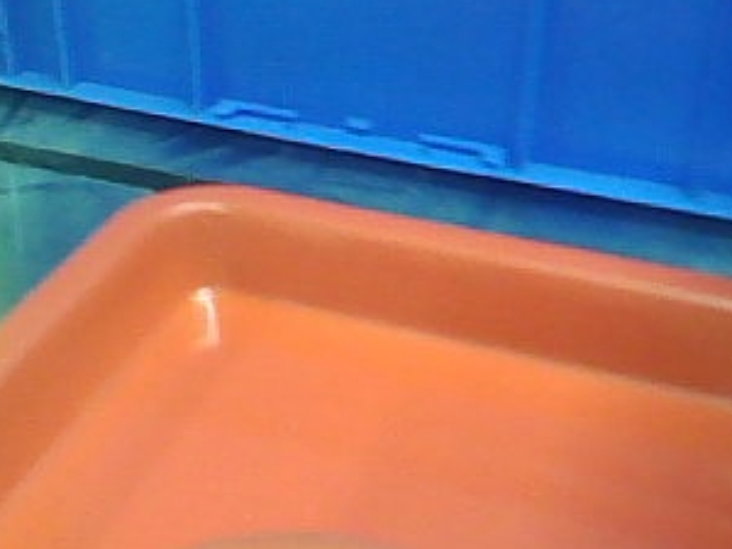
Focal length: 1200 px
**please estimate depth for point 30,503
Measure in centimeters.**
31.6 cm

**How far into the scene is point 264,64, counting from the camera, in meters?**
0.480 m

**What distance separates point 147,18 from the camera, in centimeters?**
48.8 cm

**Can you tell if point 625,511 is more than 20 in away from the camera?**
no

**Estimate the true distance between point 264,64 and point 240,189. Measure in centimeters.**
9.4 cm

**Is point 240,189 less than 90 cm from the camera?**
yes

